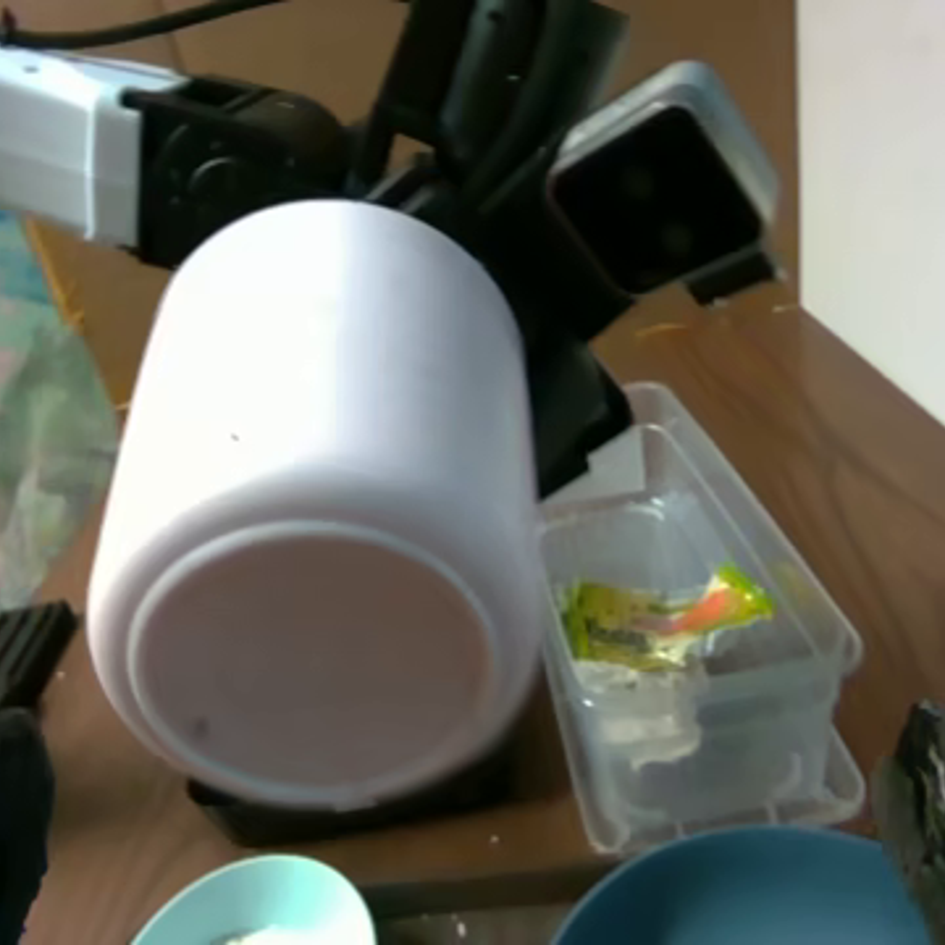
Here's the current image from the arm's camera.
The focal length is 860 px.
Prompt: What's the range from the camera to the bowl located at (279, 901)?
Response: approximately 40.7 cm

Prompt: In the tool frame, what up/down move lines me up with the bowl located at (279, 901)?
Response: down: 28.7 cm

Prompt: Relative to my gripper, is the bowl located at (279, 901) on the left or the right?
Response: left

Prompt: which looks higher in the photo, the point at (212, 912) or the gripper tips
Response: the gripper tips

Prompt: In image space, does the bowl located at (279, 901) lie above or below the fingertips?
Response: below

